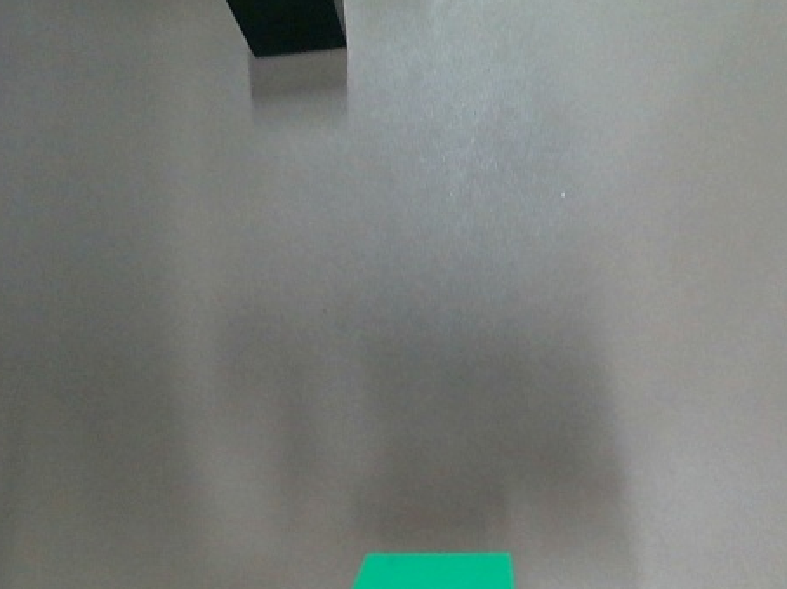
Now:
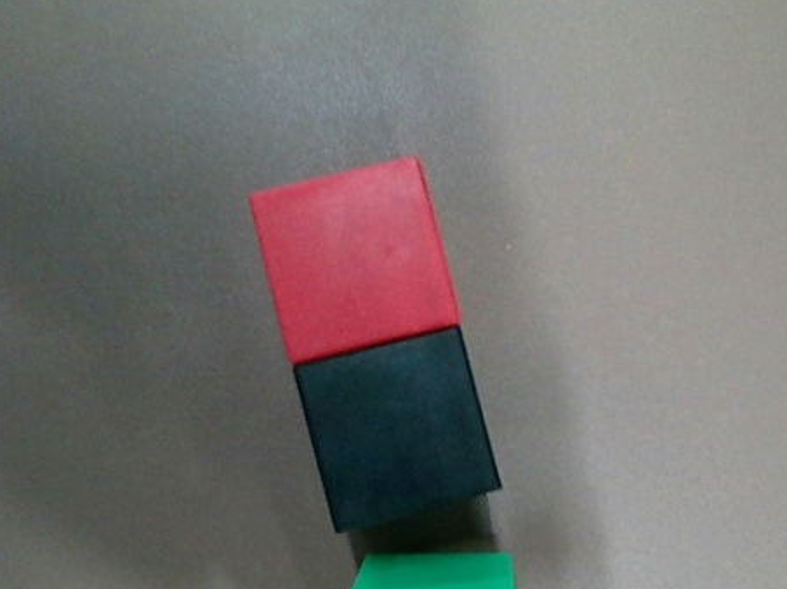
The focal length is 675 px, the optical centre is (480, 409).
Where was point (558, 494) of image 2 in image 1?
[398, 61]
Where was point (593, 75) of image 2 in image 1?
out of view
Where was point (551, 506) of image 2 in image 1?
[392, 68]
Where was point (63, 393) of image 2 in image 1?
out of view
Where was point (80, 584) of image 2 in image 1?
[77, 74]
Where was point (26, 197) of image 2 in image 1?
out of view
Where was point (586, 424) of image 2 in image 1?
[425, 19]
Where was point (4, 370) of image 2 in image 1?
out of view
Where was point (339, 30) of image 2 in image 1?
out of view
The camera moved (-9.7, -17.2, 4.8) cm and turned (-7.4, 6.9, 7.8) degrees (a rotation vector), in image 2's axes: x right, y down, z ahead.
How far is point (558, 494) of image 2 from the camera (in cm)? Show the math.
In image 1: (398, 61)
Lens distortion: small
Corrected for the turn = (398, 61) rotated by (7.4, -6.9, -7.8) degrees = (245, -47)
Disparity in y = -47 − 494 = -541 px
Pixels from centre = -47 − 409 = -456 px
Depth = (focal length × move down − pixels from centre × move ahead) ÷ disparity = (675 × (-17.2) − (-456) × 4.8) ÷ (-541) = (-11610 − (-2188.8)) ÷ (-541) = -9421.2 ÷ (-541) = 17.4 cm
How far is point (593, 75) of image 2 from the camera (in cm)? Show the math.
In image 1: out of view, so can't triangulate
Depth ≈ 17.3 cm
